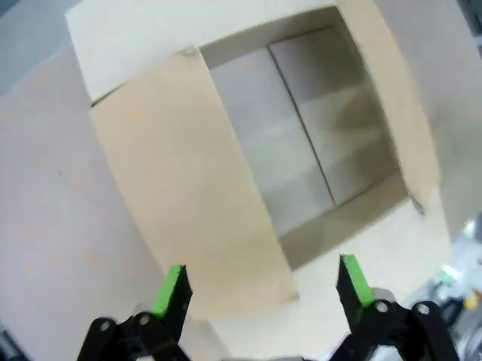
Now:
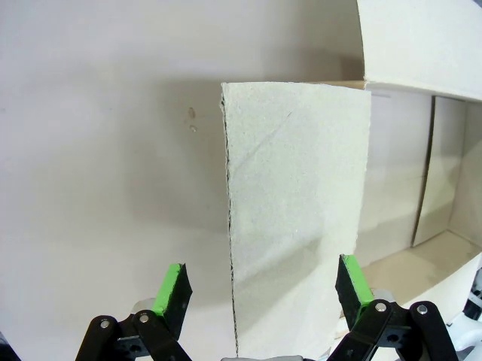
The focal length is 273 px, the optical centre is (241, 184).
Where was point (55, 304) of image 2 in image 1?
[45, 324]
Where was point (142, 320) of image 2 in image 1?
on the gripper
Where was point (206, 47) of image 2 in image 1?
[50, 132]
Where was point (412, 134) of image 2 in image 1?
[253, 98]
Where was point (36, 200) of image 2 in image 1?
[11, 255]
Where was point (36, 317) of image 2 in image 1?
[40, 336]
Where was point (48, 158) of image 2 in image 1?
[8, 229]
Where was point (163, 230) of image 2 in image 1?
[75, 254]
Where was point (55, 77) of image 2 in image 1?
out of view
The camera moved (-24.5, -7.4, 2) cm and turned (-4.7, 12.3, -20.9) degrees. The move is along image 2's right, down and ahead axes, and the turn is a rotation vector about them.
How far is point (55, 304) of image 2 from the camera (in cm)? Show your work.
Same point in image 1: (45, 324)
Lens distortion: too large to triangulate
Depth ≈ 24.7 cm
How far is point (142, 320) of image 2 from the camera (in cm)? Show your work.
Same point in image 1: it moves with the camera, so can't triangulate
Depth ≈ 9.1 cm
